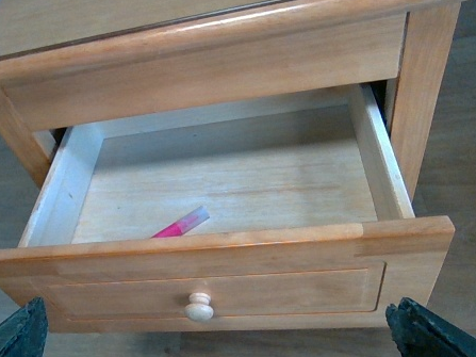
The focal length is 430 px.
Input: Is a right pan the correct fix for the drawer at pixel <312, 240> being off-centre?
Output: yes
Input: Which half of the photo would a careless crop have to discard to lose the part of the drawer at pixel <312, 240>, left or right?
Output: right
